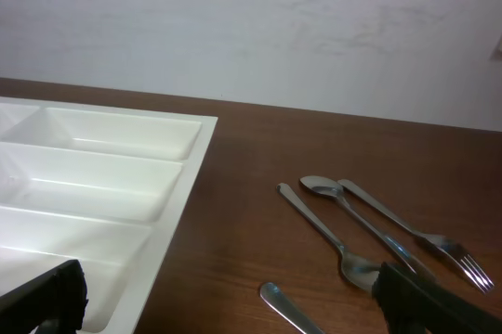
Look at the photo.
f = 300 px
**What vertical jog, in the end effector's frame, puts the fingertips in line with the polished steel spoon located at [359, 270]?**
13.4 cm down.

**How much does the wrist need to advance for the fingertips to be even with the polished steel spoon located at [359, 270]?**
About 14.3 cm.

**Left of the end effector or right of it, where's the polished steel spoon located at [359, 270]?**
Right.

